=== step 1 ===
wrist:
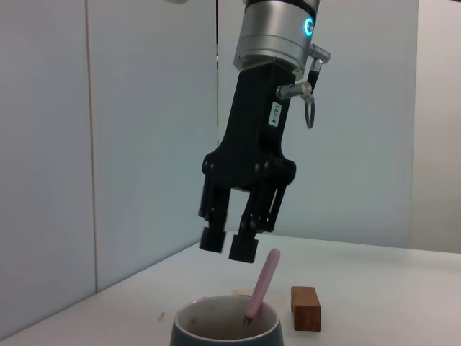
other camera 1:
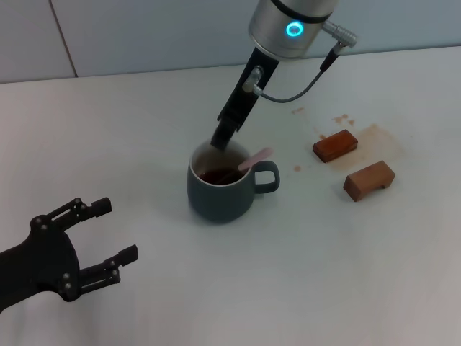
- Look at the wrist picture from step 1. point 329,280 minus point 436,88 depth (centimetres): -127
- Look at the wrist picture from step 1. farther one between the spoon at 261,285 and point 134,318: point 134,318
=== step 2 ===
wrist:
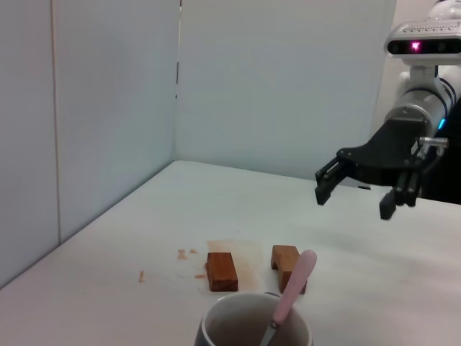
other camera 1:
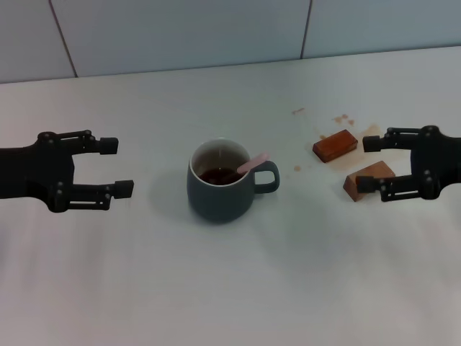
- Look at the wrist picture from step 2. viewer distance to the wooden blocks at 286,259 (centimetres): 52
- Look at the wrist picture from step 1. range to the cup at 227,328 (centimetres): 36
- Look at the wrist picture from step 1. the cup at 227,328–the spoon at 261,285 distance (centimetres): 5
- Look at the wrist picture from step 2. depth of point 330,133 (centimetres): 88
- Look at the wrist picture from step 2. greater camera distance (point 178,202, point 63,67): point 178,202
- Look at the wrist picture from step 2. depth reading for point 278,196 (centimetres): 79
